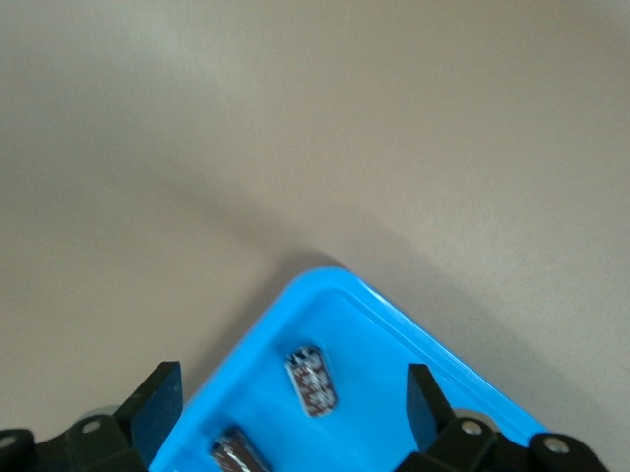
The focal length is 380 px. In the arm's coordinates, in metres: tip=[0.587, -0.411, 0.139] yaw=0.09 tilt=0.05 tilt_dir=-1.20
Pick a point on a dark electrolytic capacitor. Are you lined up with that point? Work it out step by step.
Dark electrolytic capacitor: pixel (307, 369)
Going straight down, the gripper lands at: (301, 305)
Error right in the picture ≈ 0.002 m
Error up in the picture ≈ -0.050 m
Picture right, in the arm's axes = (cos(yaw), sin(yaw)) = (cos(0.09), sin(0.09)) = (0.996, 0.090)
Picture up, in the arm's axes = (-sin(yaw), cos(yaw)) = (-0.090, 0.996)
Move = error right * picture right + error up * picture up = 0.002 * (0.996, 0.090) + (-0.050) * (-0.090, 0.996) = (0.006, -0.050) m
Target = tip + move = (0.587, -0.411) + (0.006, -0.050) = (0.593, -0.461) m
Distance to move = sqrt(0.006^2 + (-0.050)^2) = 0.050 m
Lined up (within 0.02 m)? 0.050 >= 0.02, so no
